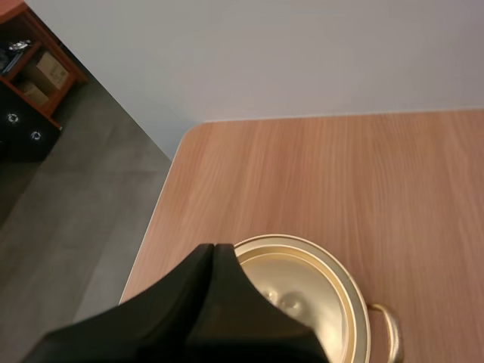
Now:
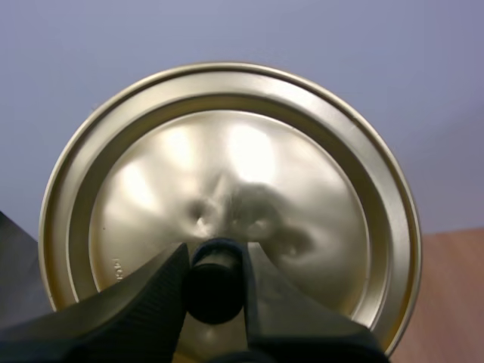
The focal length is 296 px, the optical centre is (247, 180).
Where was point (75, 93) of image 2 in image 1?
out of view
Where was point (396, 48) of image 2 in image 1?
out of view
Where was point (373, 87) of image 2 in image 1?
out of view
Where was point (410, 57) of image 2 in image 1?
out of view
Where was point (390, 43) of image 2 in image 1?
out of view
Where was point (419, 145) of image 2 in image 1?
out of view
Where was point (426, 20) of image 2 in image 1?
out of view
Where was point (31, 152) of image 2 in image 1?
out of view
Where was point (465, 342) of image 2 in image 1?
out of view
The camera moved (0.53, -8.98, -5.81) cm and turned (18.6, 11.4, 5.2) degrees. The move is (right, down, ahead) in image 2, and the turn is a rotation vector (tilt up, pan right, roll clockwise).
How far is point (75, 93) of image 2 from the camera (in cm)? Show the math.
Match in image 1: out of view, so can't triangulate
Depth ≈ 35.9 cm
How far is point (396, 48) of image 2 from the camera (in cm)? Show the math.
Match in image 1: out of view, so can't triangulate
Depth ≈ 31.3 cm
